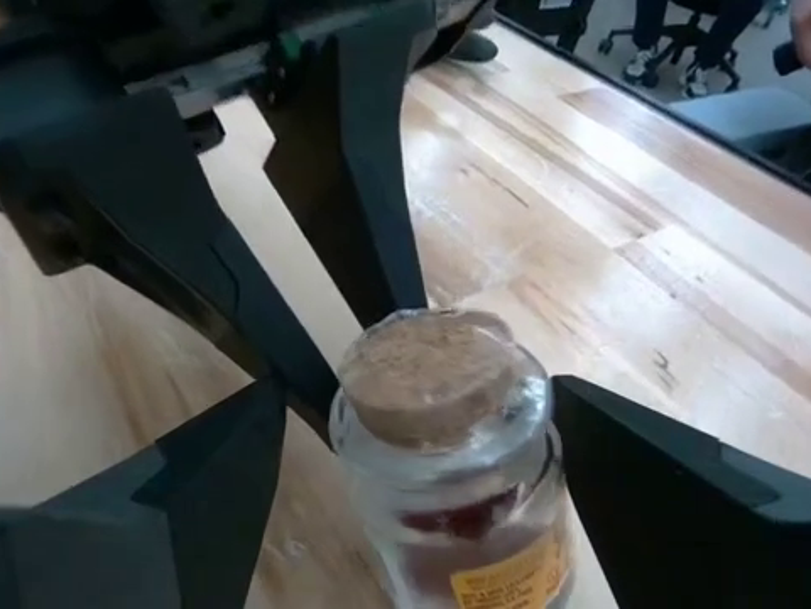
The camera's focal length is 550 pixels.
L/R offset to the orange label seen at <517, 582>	15 millimeters to the right
